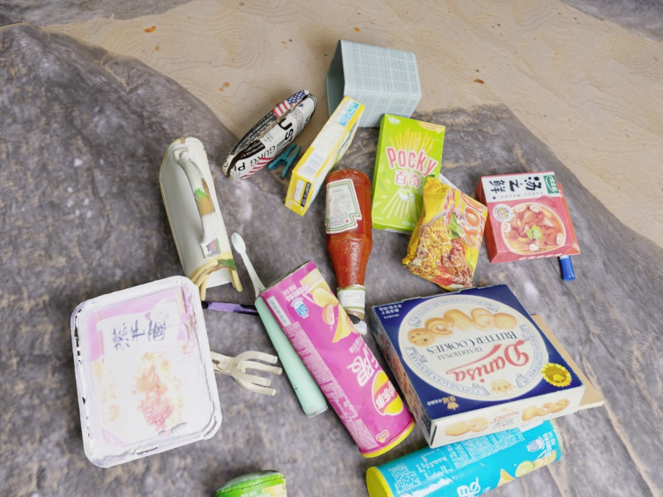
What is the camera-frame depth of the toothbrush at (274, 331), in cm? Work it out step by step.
Opposite edges: (231, 238), (318, 414)
True size parallel to the image plane ≈ 22.1 cm
Size in the image = sqrt((318 - 231)^2 + (414 - 238)^2) = 196 px
Focal length ≈ 630 px
Depth = focal length * true size / size in the image = 630 * 22.1 / 196 = 71.0 cm
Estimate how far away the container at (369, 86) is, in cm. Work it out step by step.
Opposite edges: (325, 83), (420, 84)
True size parallel to the image plane ≈ 13.0 cm
Size in the image = sqrt((420 - 325)^2 + (84 - 83)^2) = 95 px
Depth = focal length * true size / size in the image = 630 * 13.0 / 95 = 86.2 cm
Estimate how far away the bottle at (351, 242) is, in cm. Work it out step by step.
Opposite edges: (358, 170), (358, 331)
True size parallel to the image plane ≈ 19.8 cm
Size in the image = 331 - 170 = 161 px
Depth = focal length * true size / size in the image = 630 * 19.8 / 161 = 77.5 cm
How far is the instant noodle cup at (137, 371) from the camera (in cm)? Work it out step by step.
Opposite edges: (126, 289), (157, 453)
True size parallel to the image plane ≈ 17.4 cm
Size in the image = sqrt((157 - 126)^2 + (453 - 289)^2) = 167 px
Depth = focal length * true size / size in the image = 630 * 17.4 / 167 = 65.6 cm
